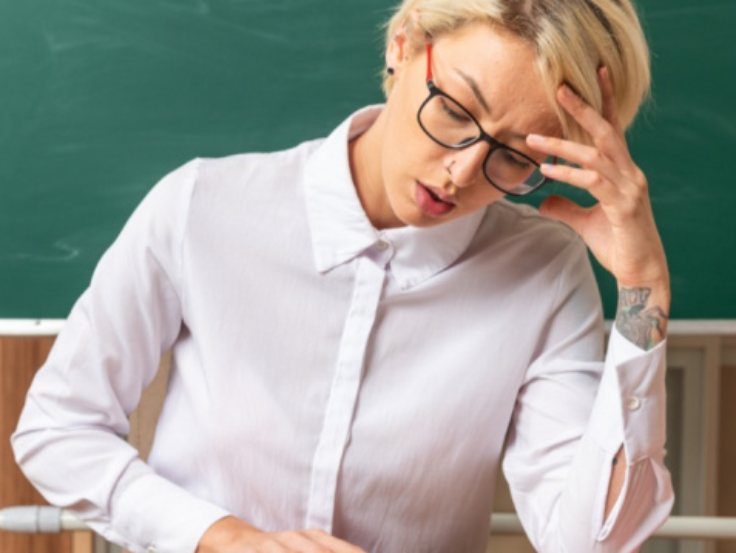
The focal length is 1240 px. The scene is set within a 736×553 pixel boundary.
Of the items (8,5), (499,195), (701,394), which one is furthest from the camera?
(701,394)

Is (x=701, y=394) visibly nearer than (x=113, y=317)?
No

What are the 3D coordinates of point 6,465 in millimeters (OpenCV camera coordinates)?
(-650, 341, 2196)

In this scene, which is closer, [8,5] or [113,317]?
[113,317]

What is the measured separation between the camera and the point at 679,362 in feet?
8.60

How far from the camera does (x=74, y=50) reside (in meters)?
2.06

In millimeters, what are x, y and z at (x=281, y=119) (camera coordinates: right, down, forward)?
(-147, -265, 2097)

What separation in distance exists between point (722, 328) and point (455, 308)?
844mm

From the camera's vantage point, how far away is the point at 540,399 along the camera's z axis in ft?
4.86

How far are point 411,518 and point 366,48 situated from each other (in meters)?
0.89

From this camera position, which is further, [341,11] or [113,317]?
[341,11]

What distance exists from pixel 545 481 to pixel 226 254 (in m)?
0.47

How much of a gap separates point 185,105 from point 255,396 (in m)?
0.75

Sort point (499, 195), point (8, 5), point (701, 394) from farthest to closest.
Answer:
point (701, 394) → point (8, 5) → point (499, 195)

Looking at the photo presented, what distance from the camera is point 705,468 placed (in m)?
2.62

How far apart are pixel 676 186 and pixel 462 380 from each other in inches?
33.2

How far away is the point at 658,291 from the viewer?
1302 millimetres

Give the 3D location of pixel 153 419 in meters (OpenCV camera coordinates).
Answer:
(-0.37, 0.25, 2.12)

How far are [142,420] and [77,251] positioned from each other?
0.31m

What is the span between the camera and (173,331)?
1.60 m

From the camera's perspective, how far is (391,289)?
4.92 feet

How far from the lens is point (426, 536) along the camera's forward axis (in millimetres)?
1543

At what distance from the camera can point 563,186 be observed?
2.15 meters
